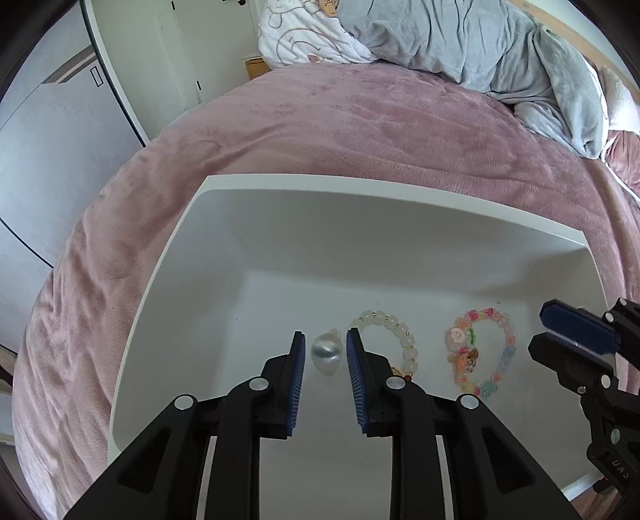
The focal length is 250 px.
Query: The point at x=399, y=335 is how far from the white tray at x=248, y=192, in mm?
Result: 149 mm
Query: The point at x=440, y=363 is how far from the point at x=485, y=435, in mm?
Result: 129 mm
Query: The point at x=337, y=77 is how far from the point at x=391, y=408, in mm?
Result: 635 mm
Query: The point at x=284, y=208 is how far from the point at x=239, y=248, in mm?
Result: 61 mm
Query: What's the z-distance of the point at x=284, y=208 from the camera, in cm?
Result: 14.3 cm
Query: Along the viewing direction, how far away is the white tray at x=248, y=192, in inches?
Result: 5.3 in
